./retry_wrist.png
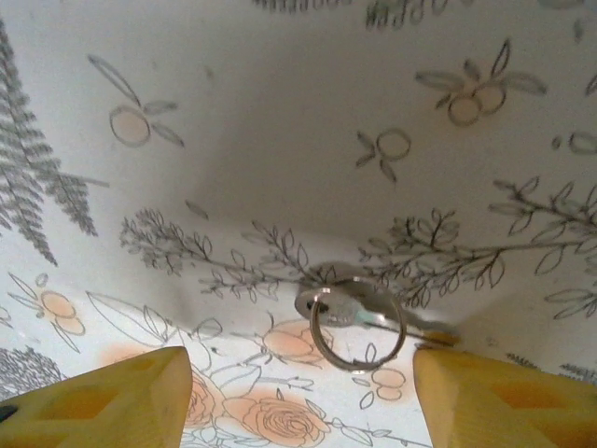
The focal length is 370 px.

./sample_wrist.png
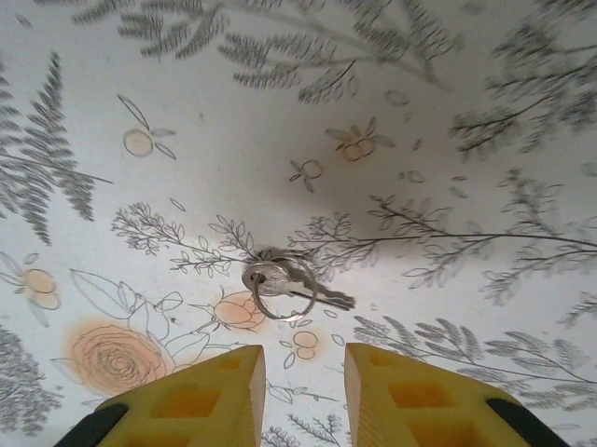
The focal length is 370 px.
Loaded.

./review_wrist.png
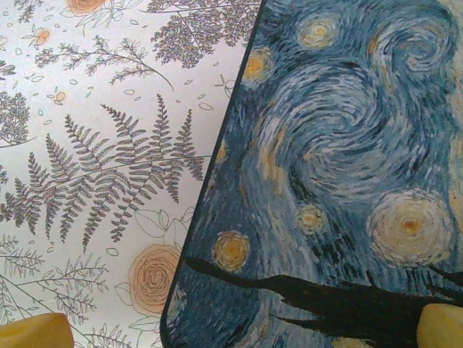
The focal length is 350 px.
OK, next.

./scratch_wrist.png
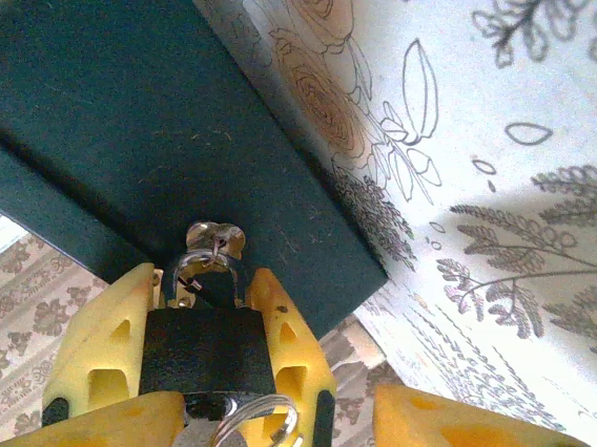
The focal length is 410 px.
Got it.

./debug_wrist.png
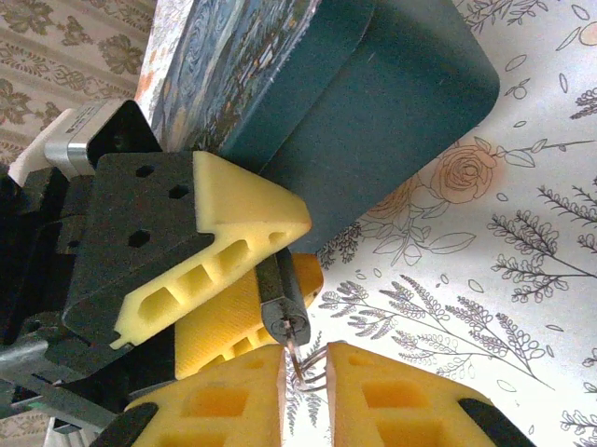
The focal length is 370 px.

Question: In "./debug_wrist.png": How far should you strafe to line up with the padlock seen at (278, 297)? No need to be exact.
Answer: 7 millimeters left.

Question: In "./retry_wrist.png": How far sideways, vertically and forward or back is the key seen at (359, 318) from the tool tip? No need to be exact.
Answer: 13 millimeters right, 13 millimeters up, 1 millimeter forward.

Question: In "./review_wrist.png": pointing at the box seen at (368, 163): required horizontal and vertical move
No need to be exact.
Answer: 41 millimeters right, 33 millimeters up.

